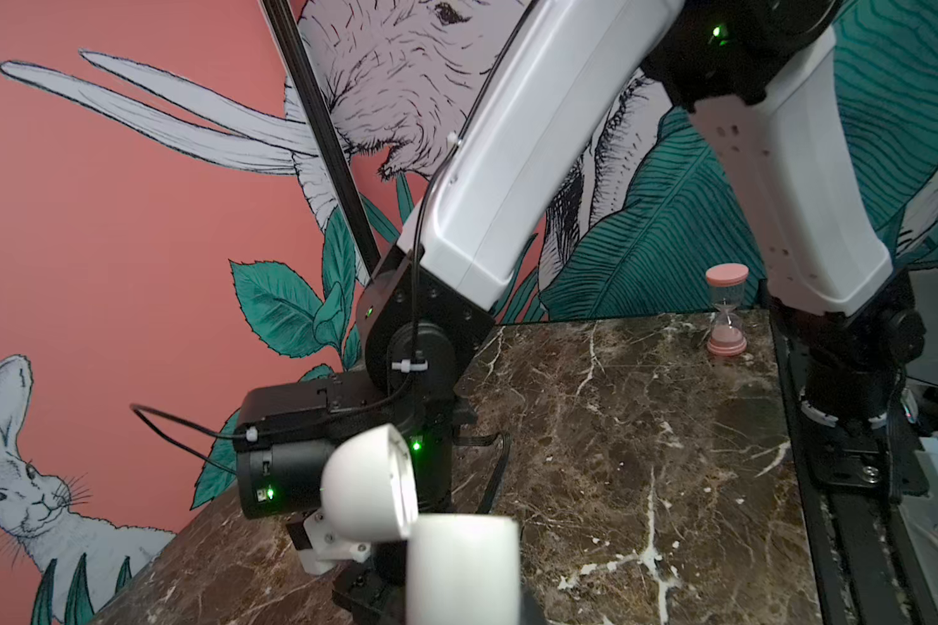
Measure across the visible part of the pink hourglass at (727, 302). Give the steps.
Physical size ≈ 11.1 cm
Opposite edges: (727, 263), (727, 355)
Size in pixels = 355 − 263 = 92 px
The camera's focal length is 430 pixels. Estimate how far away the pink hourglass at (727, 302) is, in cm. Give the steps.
Distance from the camera = focal length × physical size ÷ size in pixels = 430 × 11.1 ÷ 92 = 51.9 cm
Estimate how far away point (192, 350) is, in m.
0.660
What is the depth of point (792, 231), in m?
0.297
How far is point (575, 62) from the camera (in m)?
0.199
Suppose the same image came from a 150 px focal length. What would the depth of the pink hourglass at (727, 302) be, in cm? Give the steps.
Distance from the camera = focal length × physical size ÷ size in pixels = 150 × 11.1 ÷ 92 = 18.1 cm
